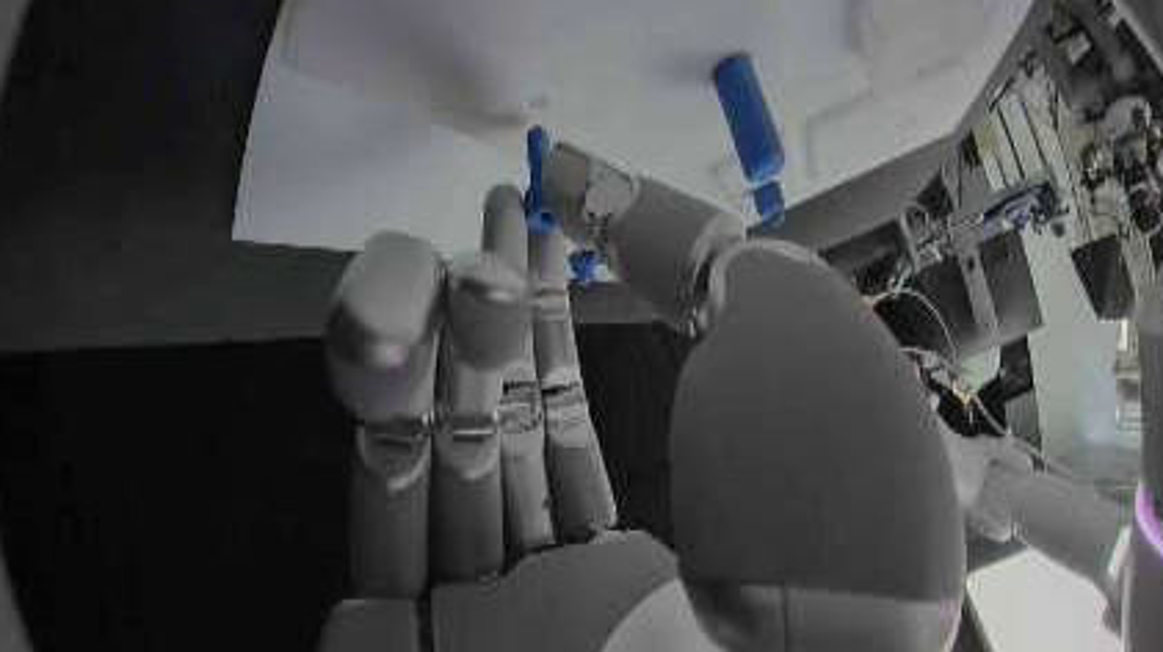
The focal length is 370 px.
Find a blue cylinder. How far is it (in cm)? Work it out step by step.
Location: (741, 100)
Edge pixels: (726, 58), (770, 177)
Size in pixels = sqrt((770 - 726)^2 + (177 - 58)^2) = 127 px
Real size: about 4.2 cm
Distance = focal length * real size / size in pixels = 370 * 4.2 / 127 = 12.2 cm
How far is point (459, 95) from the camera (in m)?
0.106
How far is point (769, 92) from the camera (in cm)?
16.4
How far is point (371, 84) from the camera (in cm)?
8.6
